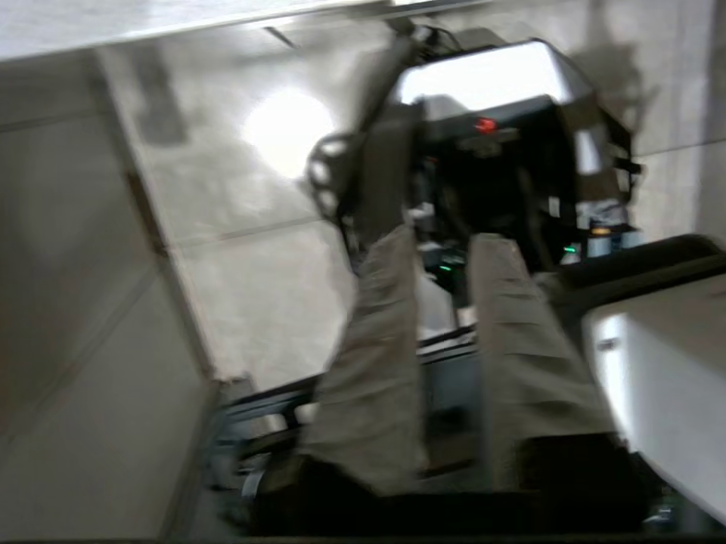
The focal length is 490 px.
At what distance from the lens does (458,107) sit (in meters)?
0.916

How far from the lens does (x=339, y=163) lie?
1.132 meters

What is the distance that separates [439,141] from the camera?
938 mm

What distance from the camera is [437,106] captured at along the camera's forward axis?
0.912 meters

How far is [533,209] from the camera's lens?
0.993 metres

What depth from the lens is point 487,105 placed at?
91.5 centimetres

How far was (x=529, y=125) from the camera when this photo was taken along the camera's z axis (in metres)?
0.930
